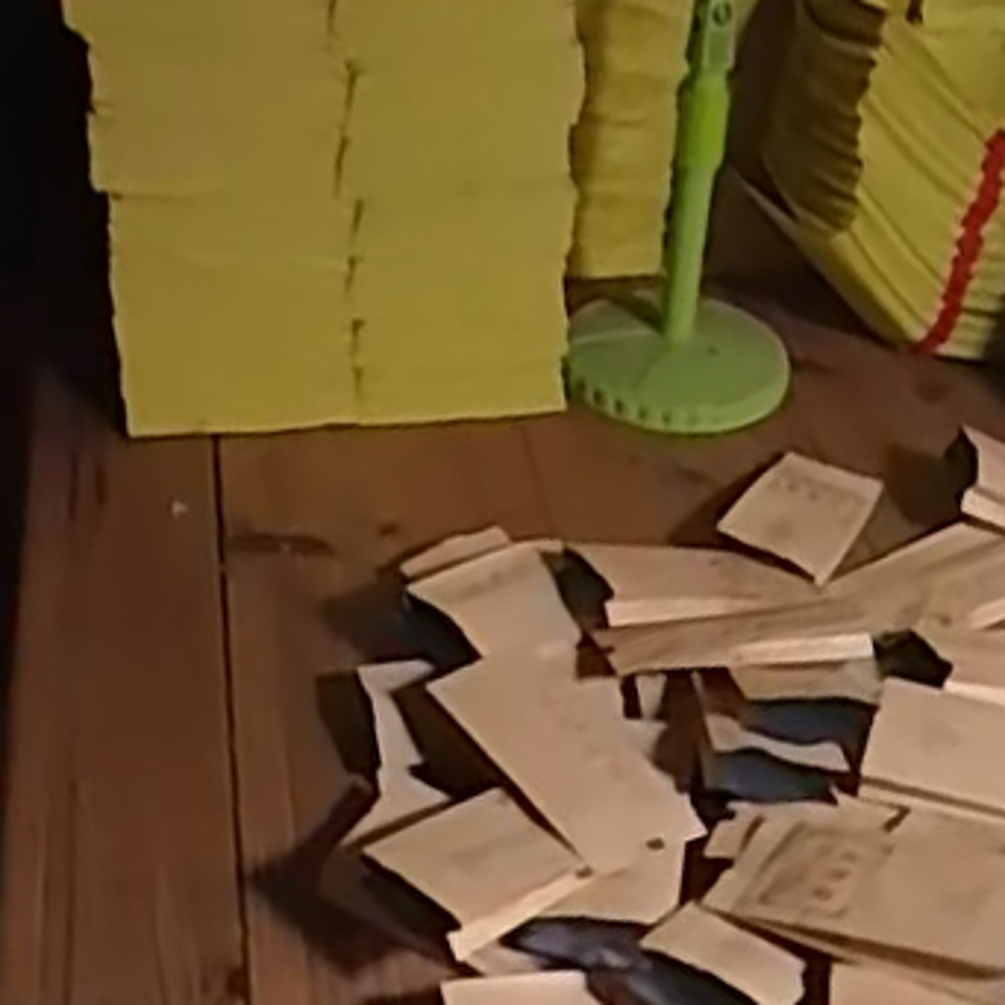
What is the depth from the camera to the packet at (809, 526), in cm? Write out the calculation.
Opposite edges: (749, 485), (858, 540)
Real size across the line of sight: about 6.0 cm
Size in pixels = sqrt((858 - 749)^2 + (540 - 485)^2) = 122 px
Focal length: about 1700 px
Depth = focal length * real size / size in pixels = 1700 * 6.0 / 122 = 83.6 cm
